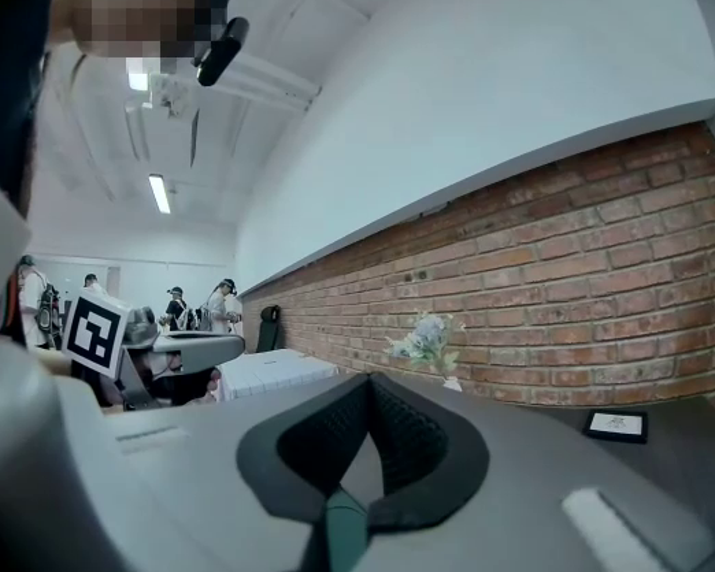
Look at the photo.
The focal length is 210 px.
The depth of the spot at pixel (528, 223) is 45.0 cm.
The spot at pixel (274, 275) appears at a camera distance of 176.6 cm.
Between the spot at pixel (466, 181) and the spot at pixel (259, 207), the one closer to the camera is the spot at pixel (466, 181).
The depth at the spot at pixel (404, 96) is 59.7 cm.
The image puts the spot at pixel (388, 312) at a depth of 87.8 cm.
